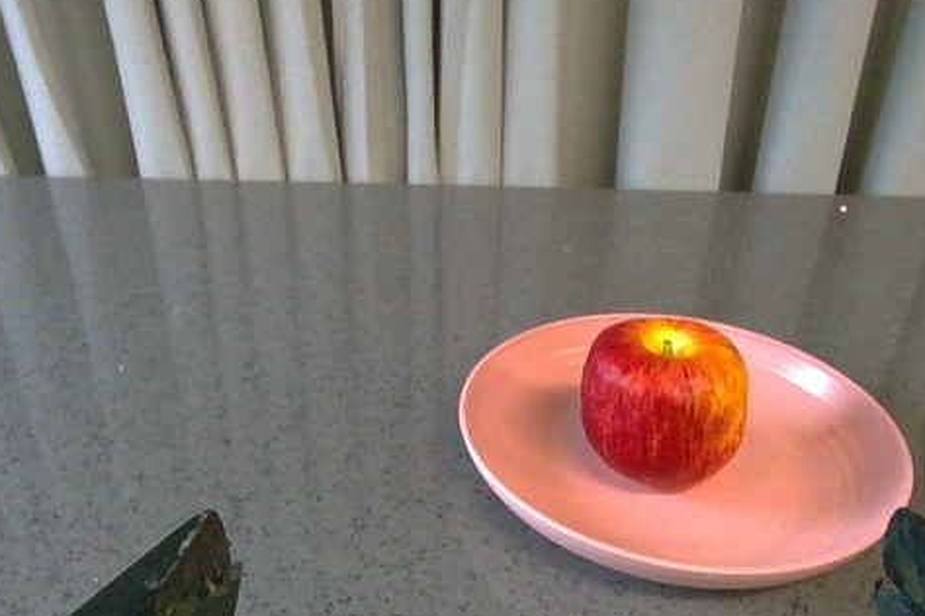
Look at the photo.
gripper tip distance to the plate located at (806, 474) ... 29 cm
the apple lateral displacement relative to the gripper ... right 7 cm
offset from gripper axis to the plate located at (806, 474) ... right 14 cm / down 15 cm
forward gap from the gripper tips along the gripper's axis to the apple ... 18 cm
